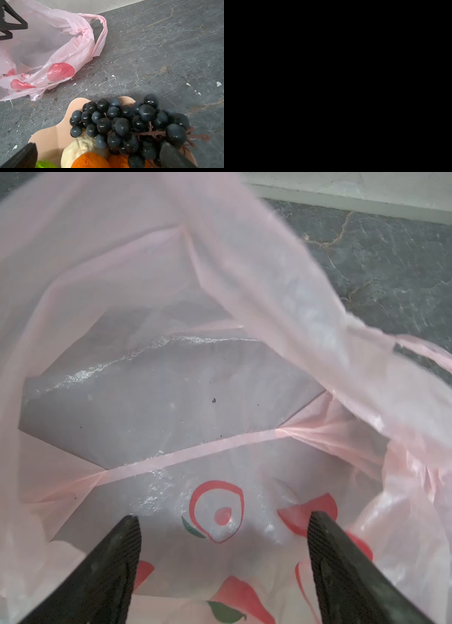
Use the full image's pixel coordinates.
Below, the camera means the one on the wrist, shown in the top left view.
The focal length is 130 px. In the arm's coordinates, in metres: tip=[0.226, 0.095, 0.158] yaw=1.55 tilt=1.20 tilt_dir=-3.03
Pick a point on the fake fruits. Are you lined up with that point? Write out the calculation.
Fake fruits: at (121, 125)
Spot straight below the gripper: (120, 166)
Error right in the image: about 0.013 m
Error up in the image: about 0.029 m
Image right, in the arm's axes = (cos(yaw), sin(yaw)) = (cos(1.55), sin(1.55)) = (0.021, 1.000)
Image up, in the arm's axes = (-sin(yaw), cos(yaw)) = (-1.000, 0.021)
Move = error right * image right + error up * image up = 0.013 * (0.021, 1.000) + 0.029 * (-1.000, 0.021) = (-0.029, 0.014) m
New position = tip + move = (0.226, 0.095) + (-0.029, 0.014) = (0.197, 0.109) m
Length of the move = sqrt((-0.029)^2 + 0.014^2) = 0.032 m
Lined up (within 0.02 m)? 0.032 >= 0.02, so no
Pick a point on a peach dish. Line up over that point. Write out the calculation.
Peach dish: at (51, 135)
Spot straight below the gripper: (120, 166)
Error right in the image: about -0.125 m
Error up in the image: about 0.053 m
Image right, in the arm's axes = (cos(yaw), sin(yaw)) = (cos(1.55), sin(1.55)) = (0.021, 1.000)
Image up, in the arm's axes = (-sin(yaw), cos(yaw)) = (-1.000, 0.021)
Move = error right * image right + error up * image up = -0.125 * (0.021, 1.000) + 0.053 * (-1.000, 0.021) = (-0.056, -0.124) m
New position = tip + move = (0.226, 0.095) + (-0.056, -0.124) = (0.170, -0.029) m
Length of the move = sqrt((-0.056)^2 + (-0.124)^2) = 0.136 m
Lined up already (within 0.02 m)? 0.136 >= 0.02, so no
